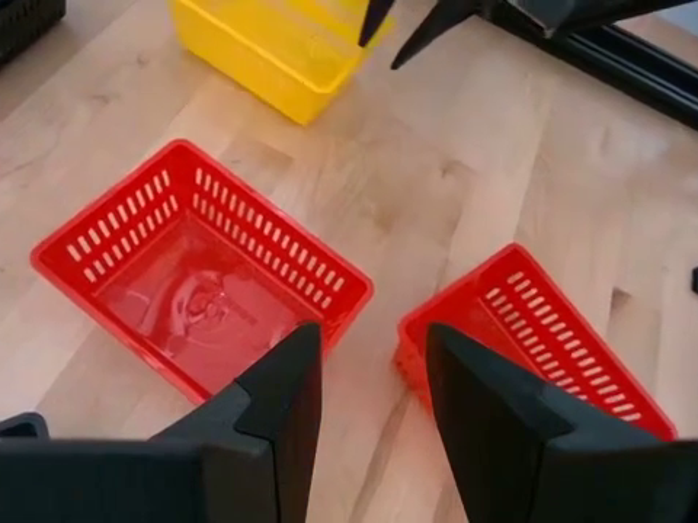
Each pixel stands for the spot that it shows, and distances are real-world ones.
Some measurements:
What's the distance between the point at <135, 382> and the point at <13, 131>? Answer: It comes to 7.9 inches.
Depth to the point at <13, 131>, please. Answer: Maybe 12.4 inches.
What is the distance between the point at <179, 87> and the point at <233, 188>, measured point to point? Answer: ~5.6 inches
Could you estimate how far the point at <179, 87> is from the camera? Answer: Somewhere near 14.5 inches.
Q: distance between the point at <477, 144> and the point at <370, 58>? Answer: Roughly 5.0 inches.
